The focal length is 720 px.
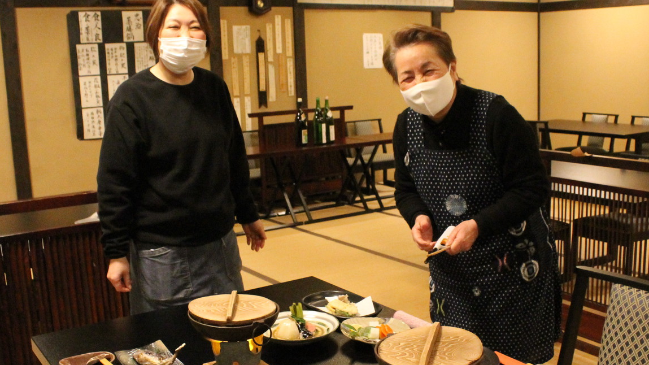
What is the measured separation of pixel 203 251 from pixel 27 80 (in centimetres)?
445

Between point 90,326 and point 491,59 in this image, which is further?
point 491,59

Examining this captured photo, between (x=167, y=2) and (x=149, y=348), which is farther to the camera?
(x=167, y=2)

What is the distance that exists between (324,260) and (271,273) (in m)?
0.43

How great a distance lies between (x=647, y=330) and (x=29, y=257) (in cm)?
196

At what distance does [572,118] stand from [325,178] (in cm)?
374

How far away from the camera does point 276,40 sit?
6933mm

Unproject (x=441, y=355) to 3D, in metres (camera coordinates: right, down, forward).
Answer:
(0.19, 0.27, 1.13)

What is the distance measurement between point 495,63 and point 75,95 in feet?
16.2

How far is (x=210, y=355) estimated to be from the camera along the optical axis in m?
1.55

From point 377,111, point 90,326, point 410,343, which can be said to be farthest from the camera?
point 377,111

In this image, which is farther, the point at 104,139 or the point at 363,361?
the point at 104,139

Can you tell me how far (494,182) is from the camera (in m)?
1.69

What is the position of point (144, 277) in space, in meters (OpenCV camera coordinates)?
(-0.50, 0.26, 1.99)

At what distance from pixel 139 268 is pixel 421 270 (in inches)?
108

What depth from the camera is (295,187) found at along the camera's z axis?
20.3 ft

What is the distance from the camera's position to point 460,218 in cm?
173

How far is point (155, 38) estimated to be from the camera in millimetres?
1979

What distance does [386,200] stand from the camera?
6771 mm

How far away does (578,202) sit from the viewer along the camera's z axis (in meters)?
3.10

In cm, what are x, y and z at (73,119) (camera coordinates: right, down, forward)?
(-209, -52, 603)

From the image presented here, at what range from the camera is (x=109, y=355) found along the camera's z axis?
4.99 ft

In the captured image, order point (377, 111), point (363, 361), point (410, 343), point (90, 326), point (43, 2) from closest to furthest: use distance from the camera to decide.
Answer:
point (410, 343) < point (363, 361) < point (90, 326) < point (43, 2) < point (377, 111)
